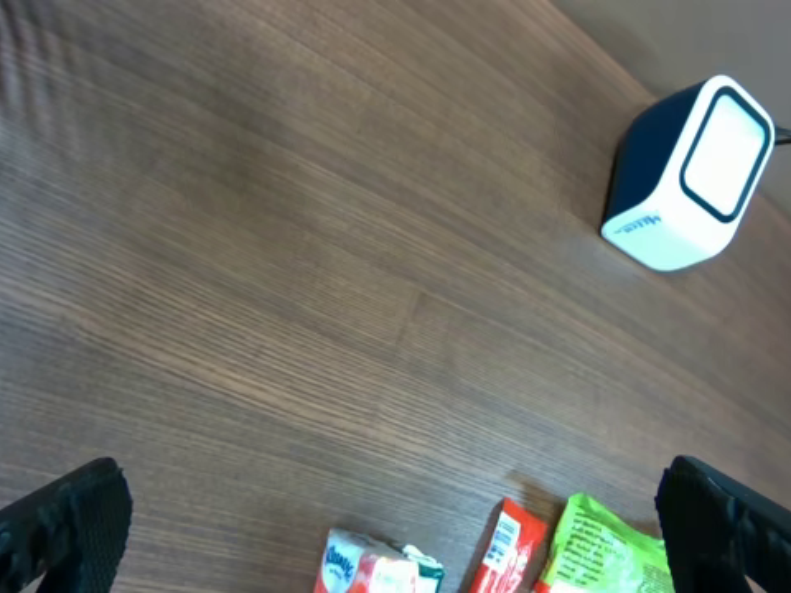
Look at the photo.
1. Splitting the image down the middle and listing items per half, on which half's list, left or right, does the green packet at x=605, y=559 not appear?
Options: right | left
left
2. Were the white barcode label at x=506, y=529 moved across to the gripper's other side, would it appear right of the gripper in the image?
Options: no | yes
no
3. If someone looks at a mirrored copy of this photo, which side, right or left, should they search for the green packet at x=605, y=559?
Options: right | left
left
